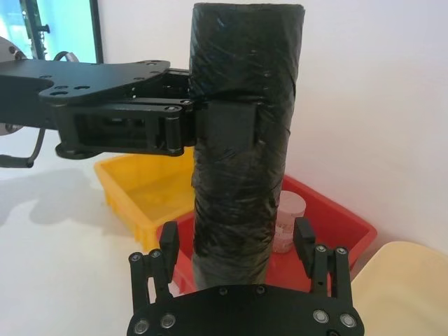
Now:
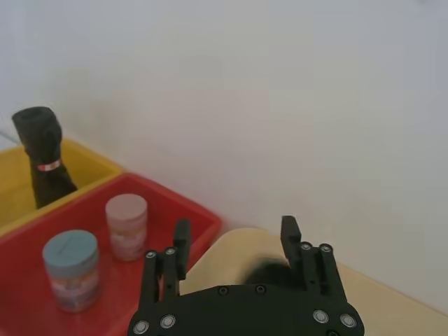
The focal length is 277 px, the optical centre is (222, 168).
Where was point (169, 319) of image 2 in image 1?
on the gripper
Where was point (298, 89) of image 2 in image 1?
out of view
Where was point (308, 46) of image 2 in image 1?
out of view
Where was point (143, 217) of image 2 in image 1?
[302, 214]
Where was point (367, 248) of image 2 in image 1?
out of view
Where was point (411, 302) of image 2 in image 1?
out of view
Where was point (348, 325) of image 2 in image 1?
on the gripper
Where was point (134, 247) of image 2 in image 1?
[287, 240]
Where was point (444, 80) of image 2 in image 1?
out of view
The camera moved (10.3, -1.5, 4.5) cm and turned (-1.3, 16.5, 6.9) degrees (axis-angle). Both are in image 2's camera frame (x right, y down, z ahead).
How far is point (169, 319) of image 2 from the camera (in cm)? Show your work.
Match in image 1: it moves with the camera, so can't triangulate
Depth: about 10.2 cm
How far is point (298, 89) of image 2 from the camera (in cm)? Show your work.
Match in image 1: out of view, so can't triangulate
Depth: about 26.6 cm
